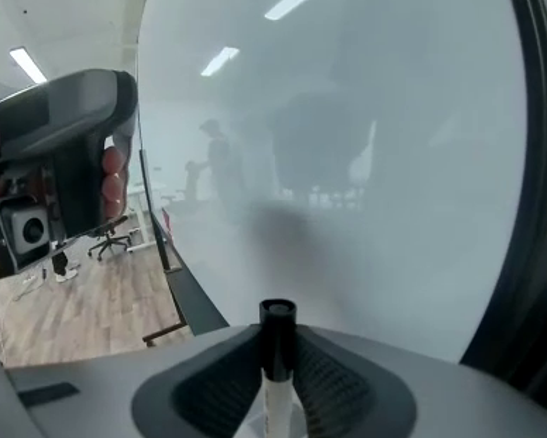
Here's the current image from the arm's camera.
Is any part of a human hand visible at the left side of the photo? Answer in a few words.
Yes, some fingers are visible.
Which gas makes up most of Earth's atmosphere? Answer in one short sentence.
Nitrogen makes up most of Earth's atmosphere.
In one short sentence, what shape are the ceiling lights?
The ceiling lights are long, thin rectangles.
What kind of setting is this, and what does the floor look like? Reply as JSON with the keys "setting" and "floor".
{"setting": "indoor room", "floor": "wood-look planks"}
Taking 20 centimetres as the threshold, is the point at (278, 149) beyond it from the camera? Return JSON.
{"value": false}
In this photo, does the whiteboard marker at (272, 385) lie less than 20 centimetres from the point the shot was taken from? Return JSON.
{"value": true}
